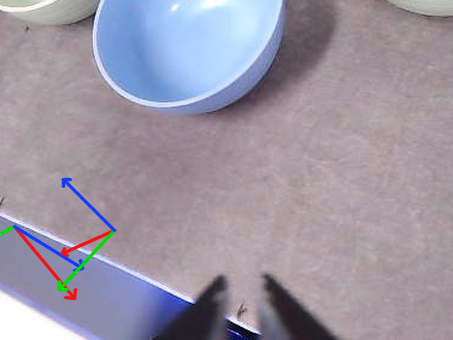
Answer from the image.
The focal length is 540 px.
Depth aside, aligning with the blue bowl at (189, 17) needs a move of 4 cm left and 4 cm up.
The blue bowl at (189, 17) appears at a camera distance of 41 cm.
